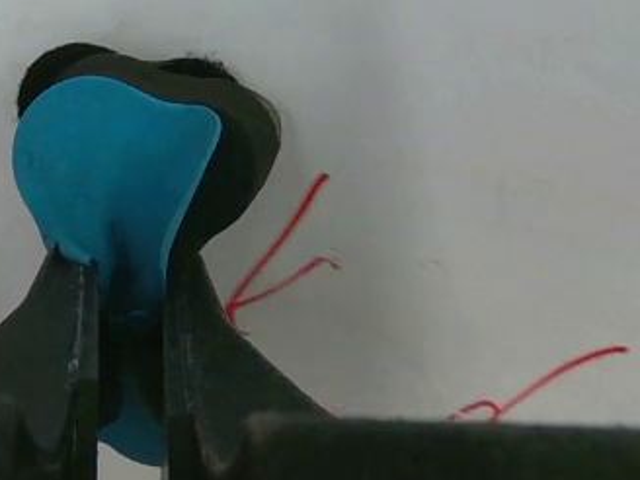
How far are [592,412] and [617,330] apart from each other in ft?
0.06

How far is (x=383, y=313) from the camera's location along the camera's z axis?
160 mm

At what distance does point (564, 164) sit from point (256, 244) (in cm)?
5.2

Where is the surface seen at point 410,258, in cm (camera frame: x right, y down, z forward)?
(1.5, 0.3, 15.3)

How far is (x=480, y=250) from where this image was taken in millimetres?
152

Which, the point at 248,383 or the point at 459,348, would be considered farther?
the point at 459,348

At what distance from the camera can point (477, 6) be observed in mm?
130

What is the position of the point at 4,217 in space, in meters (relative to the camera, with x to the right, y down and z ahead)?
(-0.060, -0.004, 0.153)

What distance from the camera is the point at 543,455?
0.04 m

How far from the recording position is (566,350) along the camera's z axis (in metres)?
0.16

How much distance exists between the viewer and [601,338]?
0.16 metres

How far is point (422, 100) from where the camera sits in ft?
0.45

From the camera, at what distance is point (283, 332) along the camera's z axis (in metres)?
0.16

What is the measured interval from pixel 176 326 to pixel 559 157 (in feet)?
0.23

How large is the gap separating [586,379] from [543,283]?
0.02m

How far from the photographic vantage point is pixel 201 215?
126 mm

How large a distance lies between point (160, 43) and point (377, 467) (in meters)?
0.10

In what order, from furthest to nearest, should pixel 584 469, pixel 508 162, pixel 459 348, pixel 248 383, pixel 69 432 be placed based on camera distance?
pixel 459 348 > pixel 508 162 > pixel 248 383 > pixel 69 432 > pixel 584 469

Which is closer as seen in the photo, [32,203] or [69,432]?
[69,432]

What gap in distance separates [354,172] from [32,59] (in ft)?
0.19

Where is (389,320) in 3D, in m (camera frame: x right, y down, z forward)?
(0.011, 0.014, 0.161)

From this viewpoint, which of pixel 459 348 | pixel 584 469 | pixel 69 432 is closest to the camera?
pixel 584 469

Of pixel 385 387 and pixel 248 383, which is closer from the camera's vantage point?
pixel 248 383
